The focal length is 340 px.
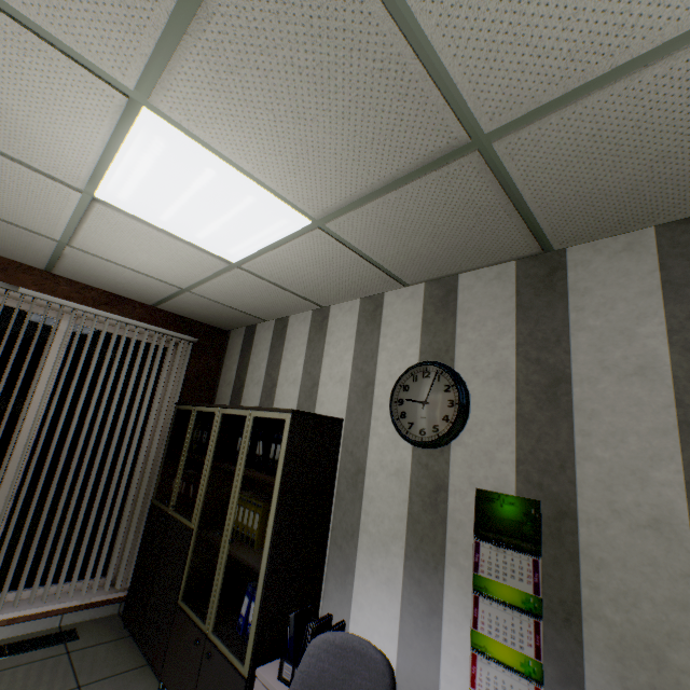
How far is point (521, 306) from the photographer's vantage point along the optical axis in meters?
2.11

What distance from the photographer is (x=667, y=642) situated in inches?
53.4

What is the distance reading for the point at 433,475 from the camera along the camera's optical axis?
220 cm

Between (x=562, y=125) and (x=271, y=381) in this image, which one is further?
(x=271, y=381)

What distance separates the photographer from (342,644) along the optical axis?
1.56 m

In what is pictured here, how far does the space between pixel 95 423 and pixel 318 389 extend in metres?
2.63

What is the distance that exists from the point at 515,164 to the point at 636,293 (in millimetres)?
929

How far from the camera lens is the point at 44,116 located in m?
1.57

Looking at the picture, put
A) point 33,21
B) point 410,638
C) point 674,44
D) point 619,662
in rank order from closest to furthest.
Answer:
1. point 674,44
2. point 33,21
3. point 619,662
4. point 410,638

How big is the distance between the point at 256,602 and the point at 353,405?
1.45 meters

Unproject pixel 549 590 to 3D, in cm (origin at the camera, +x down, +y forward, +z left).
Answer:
(117, 165, -98)

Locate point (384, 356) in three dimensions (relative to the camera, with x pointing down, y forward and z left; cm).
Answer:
(9, 276, -31)

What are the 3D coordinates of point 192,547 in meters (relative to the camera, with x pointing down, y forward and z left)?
(1.69, 2.89, 1.28)

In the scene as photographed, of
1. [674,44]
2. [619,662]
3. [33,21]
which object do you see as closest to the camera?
[674,44]

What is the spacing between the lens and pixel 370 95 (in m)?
1.27

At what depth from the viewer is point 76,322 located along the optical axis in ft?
12.2

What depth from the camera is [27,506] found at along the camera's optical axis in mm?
3365

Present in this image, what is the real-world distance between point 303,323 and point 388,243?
167 centimetres

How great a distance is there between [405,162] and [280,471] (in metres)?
2.01

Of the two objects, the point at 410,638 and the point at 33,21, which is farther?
the point at 410,638

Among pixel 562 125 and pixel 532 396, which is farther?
pixel 532 396

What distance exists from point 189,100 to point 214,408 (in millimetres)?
2565

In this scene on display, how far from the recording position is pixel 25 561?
10.9 feet
